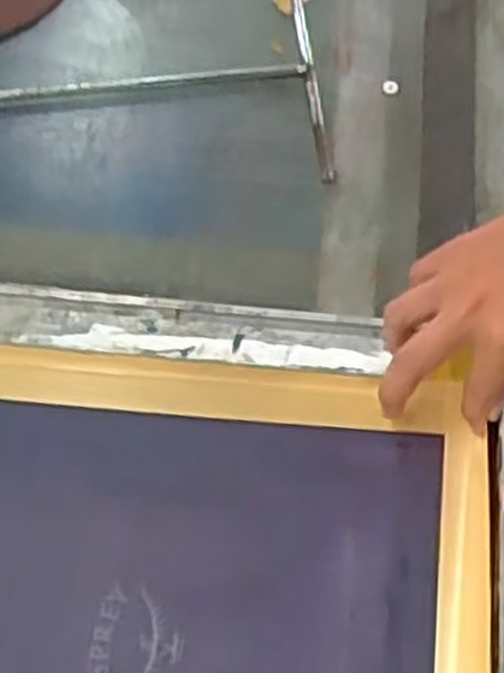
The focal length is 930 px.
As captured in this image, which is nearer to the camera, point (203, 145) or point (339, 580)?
point (339, 580)

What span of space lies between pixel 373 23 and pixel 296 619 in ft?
1.461

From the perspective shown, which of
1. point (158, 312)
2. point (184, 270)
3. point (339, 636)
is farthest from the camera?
point (184, 270)

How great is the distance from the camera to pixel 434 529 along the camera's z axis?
53.6cm

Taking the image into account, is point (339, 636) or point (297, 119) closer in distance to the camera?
point (339, 636)

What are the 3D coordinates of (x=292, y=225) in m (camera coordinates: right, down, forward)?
(0.029, -0.078, 0.652)

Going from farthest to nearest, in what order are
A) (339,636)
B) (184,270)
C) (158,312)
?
(184,270) → (158,312) → (339,636)

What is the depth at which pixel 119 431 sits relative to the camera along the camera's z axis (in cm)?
56.9

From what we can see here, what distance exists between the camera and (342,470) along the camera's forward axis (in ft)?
1.811

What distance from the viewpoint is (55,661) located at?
1.718ft

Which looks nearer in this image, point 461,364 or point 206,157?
point 461,364

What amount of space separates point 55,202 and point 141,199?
0.060 meters

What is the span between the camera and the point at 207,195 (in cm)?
65.4

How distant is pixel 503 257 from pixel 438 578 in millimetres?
191

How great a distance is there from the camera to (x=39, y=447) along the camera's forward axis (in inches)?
22.44

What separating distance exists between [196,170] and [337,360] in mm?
188

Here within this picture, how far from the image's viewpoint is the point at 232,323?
566 millimetres

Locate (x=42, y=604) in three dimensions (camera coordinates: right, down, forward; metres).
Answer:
(-0.114, 0.147, 0.536)

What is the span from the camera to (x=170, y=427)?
0.568 metres

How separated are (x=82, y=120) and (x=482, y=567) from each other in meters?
0.403

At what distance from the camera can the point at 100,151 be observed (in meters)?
0.657

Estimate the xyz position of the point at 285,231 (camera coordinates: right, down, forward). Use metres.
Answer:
(0.024, -0.074, 0.655)
